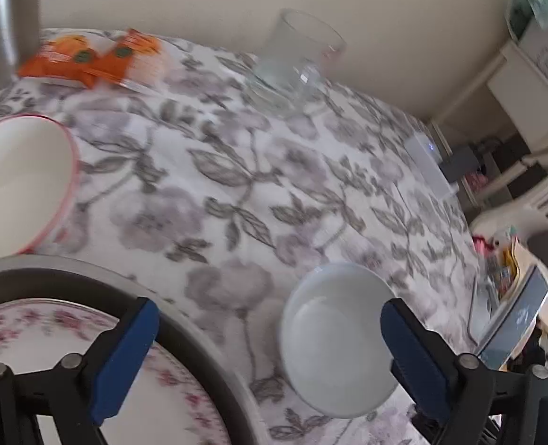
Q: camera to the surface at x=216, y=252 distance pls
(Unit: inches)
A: The surface at x=216, y=252 sits about 9.1in away.
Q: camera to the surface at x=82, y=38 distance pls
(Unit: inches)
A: The surface at x=82, y=38 sits about 8.7in away.
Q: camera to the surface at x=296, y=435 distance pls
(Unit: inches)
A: The surface at x=296, y=435 sits about 7.4in away.
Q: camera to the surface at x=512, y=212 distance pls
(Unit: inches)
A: The surface at x=512, y=212 sits about 14.2in away.
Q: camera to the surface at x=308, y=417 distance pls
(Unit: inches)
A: The surface at x=308, y=417 sits about 7.8in away.
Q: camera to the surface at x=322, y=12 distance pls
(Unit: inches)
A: The surface at x=322, y=12 sits about 14.2in away.
